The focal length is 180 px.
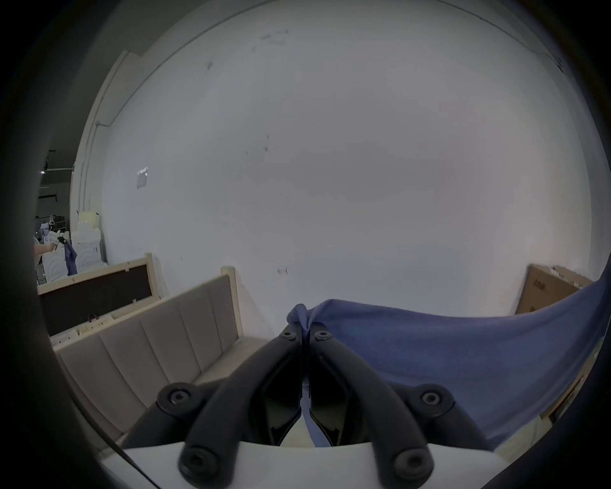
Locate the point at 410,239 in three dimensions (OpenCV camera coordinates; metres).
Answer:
(0.388, -0.019, 0.601)

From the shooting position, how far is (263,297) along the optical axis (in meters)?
0.827

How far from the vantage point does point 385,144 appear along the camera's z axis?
568mm

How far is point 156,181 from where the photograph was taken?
100.5 centimetres

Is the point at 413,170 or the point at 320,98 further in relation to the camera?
the point at 320,98

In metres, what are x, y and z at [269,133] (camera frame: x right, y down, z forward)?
(-0.165, -0.499, 0.699)

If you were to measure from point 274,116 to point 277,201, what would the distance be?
1.335 feet

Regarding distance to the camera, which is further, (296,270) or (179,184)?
(179,184)

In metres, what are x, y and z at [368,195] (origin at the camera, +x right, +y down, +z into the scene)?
(0.230, -0.183, 0.624)

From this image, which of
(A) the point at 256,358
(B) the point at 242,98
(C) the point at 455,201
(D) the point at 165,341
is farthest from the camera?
(B) the point at 242,98

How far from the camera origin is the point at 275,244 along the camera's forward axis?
76.6cm

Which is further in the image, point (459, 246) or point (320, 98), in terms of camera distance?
point (320, 98)

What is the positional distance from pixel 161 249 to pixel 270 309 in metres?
0.976

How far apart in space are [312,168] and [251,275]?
0.549m

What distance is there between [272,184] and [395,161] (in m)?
0.501

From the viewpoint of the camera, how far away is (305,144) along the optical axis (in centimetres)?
66.0

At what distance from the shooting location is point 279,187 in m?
0.723

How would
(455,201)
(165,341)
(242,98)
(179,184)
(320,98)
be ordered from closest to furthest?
1. (165,341)
2. (455,201)
3. (320,98)
4. (242,98)
5. (179,184)

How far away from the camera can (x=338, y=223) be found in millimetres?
674

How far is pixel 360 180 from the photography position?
62.4 centimetres

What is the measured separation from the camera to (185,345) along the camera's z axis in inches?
20.14

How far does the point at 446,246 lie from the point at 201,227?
1170mm

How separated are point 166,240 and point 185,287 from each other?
1.185 feet
